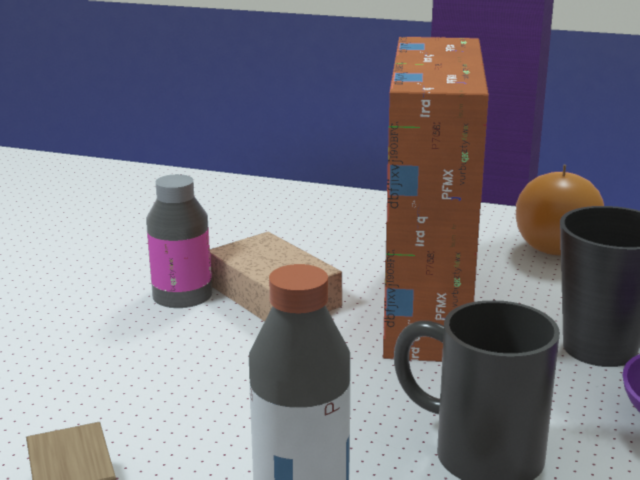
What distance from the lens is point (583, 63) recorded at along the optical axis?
410.6cm

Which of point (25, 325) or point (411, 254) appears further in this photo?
point (25, 325)

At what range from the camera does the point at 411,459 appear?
599 millimetres

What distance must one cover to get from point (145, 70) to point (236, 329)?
11.260ft

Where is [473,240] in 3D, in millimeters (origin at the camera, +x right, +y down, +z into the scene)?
(105, 0, 661)

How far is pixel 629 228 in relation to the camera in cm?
71.1

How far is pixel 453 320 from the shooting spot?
583mm

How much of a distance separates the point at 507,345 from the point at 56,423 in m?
0.297

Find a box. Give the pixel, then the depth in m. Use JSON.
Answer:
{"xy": [433, 185], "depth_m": 0.648}

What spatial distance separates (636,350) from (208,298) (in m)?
0.336

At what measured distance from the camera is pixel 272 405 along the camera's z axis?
496mm

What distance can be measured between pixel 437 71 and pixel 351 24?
169.15 inches

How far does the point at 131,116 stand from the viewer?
3429 mm

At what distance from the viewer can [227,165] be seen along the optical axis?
295.7 cm

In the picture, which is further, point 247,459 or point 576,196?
point 576,196

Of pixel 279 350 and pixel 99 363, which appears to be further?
pixel 99 363

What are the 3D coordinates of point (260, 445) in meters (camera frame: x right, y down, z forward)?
(-0.032, 0.109, 0.514)

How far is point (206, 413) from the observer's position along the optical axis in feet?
2.117
